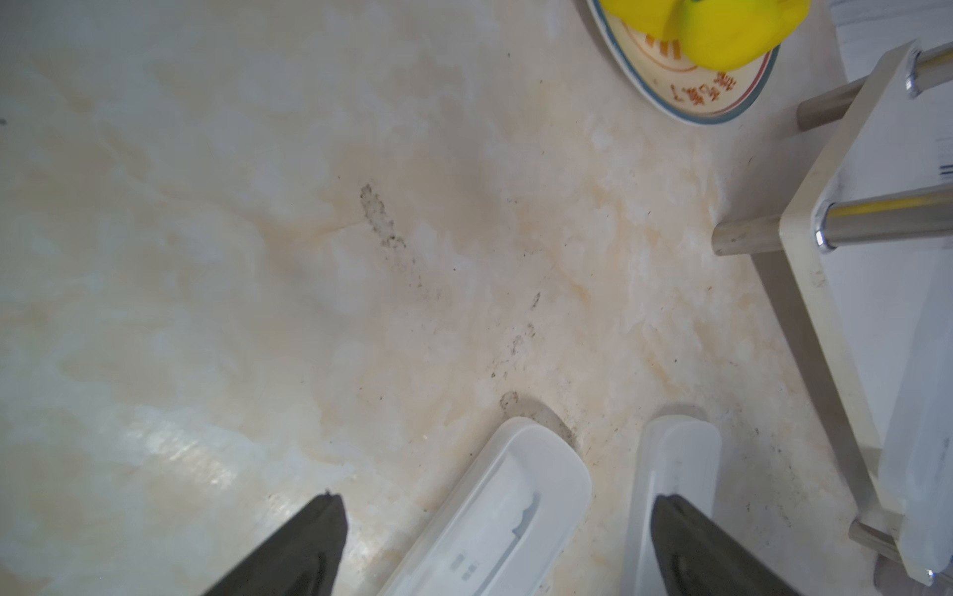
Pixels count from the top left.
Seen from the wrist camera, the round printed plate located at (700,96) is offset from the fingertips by 14 cm right.
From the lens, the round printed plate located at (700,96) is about 22 cm away.
